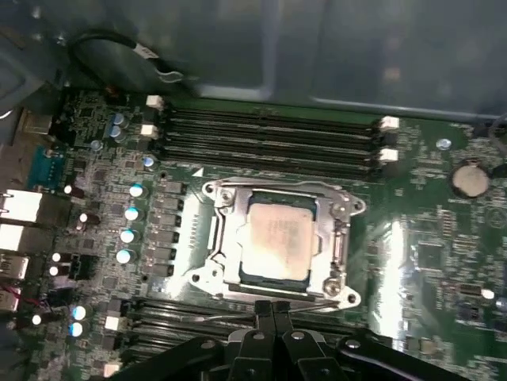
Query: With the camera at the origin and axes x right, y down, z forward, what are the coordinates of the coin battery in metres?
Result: (0.133, -0.009, 0.190)
